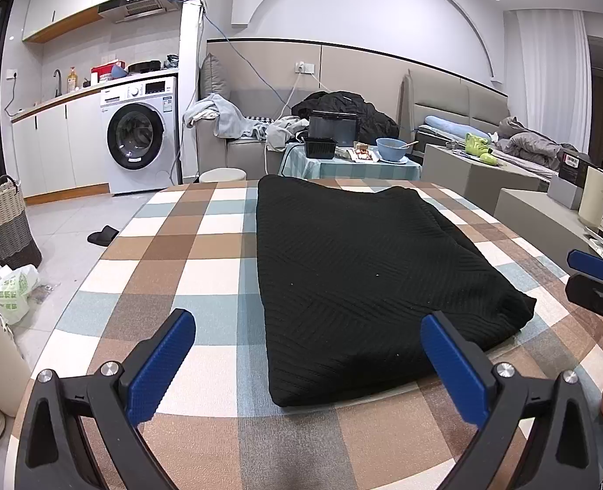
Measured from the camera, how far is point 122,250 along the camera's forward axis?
1.107 ft

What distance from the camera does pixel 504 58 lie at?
2385mm

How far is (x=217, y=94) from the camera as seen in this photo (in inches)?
71.56

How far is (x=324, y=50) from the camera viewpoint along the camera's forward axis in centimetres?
215.1

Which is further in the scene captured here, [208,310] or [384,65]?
[384,65]

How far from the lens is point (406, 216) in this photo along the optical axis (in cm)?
40.0

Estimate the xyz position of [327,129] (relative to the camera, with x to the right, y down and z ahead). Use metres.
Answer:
(0.144, -0.655, 1.420)

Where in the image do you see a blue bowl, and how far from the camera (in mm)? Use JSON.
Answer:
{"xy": [391, 149], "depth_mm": 1298}

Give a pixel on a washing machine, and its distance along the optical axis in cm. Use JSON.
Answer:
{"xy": [139, 137], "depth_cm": 181.2}

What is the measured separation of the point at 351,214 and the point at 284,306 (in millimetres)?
226

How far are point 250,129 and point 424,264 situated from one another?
189.3 cm

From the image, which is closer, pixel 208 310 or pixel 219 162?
pixel 208 310

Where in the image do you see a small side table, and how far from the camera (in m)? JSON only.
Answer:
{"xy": [349, 169], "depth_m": 1.269}

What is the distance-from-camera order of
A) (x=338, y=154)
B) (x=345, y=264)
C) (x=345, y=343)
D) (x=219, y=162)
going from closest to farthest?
(x=345, y=343) < (x=345, y=264) < (x=338, y=154) < (x=219, y=162)

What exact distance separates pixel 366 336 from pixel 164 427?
17.1 centimetres

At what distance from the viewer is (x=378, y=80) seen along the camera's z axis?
240.3 cm

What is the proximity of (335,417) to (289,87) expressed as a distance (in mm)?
2667

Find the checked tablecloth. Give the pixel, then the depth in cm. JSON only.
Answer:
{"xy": [175, 273], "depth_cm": 30.2}

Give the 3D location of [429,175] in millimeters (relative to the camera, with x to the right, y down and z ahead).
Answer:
(578, -311, 1091)

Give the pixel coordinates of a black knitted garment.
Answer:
[357, 273]

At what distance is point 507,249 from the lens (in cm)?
37.3

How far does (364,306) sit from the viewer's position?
23.6 centimetres
